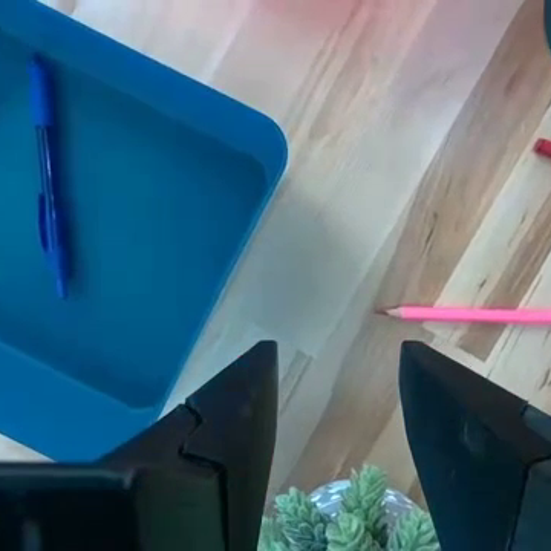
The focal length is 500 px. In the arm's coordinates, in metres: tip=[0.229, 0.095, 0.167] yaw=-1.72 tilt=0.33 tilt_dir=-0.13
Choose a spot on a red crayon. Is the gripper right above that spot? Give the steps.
Red crayon: at (548, 147)
Spot straight below the gripper: (322, 306)
Error right in the image ≈ 0.132 m
Error up in the image ≈ 0.092 m
Image right, in the arm's axes = (cos(yaw), sin(yaw)) = (cos(-1.72), sin(-1.72)) = (-0.149, -0.989)
Image up, in the arm's axes = (-sin(yaw), cos(yaw)) = (0.989, -0.149)
Move = error right × image right + error up × image up = 0.132 × (-0.149, -0.989) + 0.092 × (0.989, -0.149) = (0.071, -0.144) m
Goal = tip + move = (0.229, 0.095) + (0.071, -0.144) = (0.300, -0.049) m
Length of the move = √(0.071² + (-0.144)²) = 0.161 m
Lined up (within 0.02 m)? 0.161 ≥ 0.02, so no
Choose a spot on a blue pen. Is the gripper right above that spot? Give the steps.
Blue pen: at (48, 216)
Spot straight below the gripper: (322, 306)
Error right in the image ≈ -0.155 m
Error up in the image ≈ 0.053 m
Image right, in the arm's axes = (cos(yaw), sin(yaw)) = (cos(-1.72), sin(-1.72)) = (-0.149, -0.989)
Image up, in the arm's axes = (-sin(yaw), cos(yaw)) = (0.989, -0.149)
Move = error right × image right + error up × image up = -0.155 × (-0.149, -0.989) + 0.053 × (0.989, -0.149) = (0.076, 0.145) m
Goal = tip + move = (0.229, 0.095) + (0.076, 0.145) = (0.305, 0.240) m
Length of the move = √(0.076² + 0.145²) = 0.164 m
Lined up (within 0.02 m)? 0.164 ≥ 0.02, so no
